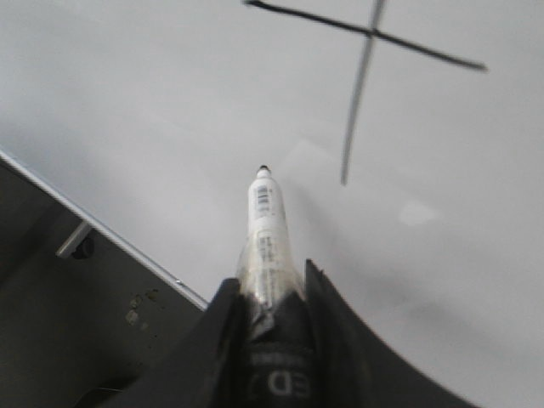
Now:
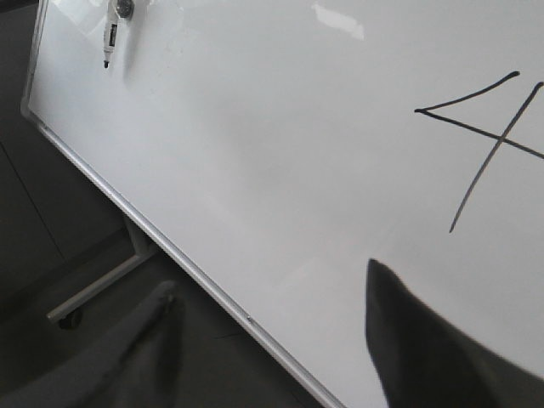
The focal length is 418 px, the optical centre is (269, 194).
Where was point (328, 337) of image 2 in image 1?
hidden
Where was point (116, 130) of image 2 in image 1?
out of view
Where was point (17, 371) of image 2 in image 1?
[49, 304]
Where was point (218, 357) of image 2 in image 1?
hidden
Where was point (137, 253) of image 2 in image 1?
hidden
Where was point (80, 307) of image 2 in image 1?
[87, 235]
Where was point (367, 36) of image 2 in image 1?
out of view
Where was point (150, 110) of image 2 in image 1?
out of view
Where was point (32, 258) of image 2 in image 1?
[20, 204]
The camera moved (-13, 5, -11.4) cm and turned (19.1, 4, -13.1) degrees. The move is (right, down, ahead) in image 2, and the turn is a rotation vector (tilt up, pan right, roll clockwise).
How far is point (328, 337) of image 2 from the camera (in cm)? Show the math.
Match in image 1: hidden, so can't triangulate
Depth ≈ 42.0 cm
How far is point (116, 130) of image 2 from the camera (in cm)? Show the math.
Match in image 1: out of view, so can't triangulate
Depth ≈ 59.0 cm
